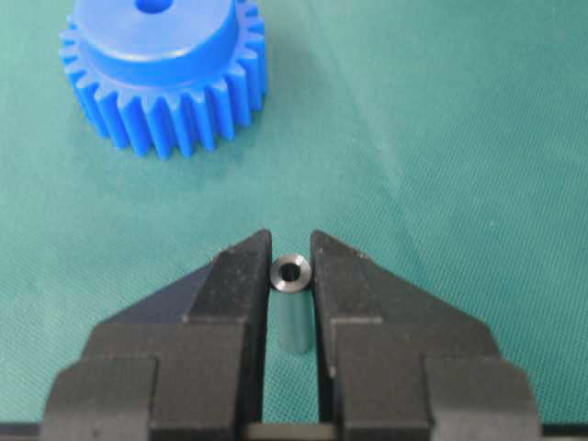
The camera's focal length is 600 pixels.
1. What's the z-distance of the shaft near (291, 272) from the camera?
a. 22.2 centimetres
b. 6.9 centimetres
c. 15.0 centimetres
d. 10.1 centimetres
c
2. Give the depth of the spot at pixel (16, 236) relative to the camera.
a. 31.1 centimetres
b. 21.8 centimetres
b
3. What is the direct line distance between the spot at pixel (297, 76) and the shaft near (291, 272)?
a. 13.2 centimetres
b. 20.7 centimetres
a
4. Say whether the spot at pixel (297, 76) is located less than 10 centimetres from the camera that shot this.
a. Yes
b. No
b
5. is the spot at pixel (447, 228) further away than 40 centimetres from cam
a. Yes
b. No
b
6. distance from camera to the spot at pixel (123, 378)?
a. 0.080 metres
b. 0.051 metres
a
